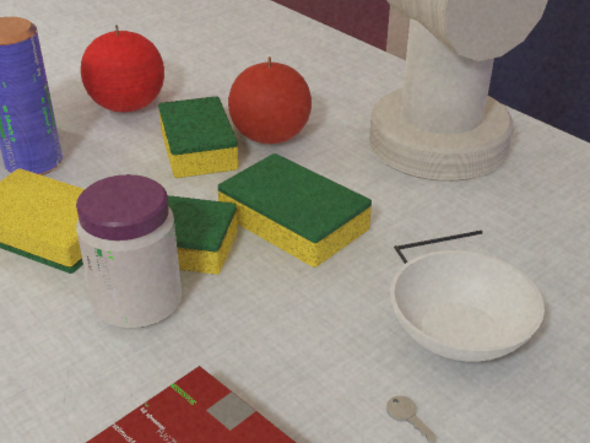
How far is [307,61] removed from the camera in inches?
36.46

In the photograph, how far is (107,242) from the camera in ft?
1.70

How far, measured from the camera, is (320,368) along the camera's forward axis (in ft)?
1.76

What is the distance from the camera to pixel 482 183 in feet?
2.37

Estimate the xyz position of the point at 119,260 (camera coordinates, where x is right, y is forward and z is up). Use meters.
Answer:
(-0.116, 0.523, -0.026)

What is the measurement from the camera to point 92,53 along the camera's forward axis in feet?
2.57

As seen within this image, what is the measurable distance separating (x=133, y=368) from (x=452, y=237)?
27.9cm

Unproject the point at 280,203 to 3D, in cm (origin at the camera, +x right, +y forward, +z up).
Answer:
(-1.2, 64.2, 1.5)

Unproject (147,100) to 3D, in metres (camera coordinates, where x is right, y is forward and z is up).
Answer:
(-0.148, 0.805, 0.122)

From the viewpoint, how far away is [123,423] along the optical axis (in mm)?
462

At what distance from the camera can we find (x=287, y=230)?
62.4 cm

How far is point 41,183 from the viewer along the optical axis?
0.67 meters

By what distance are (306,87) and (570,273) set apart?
292mm

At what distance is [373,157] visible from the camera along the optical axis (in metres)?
0.76
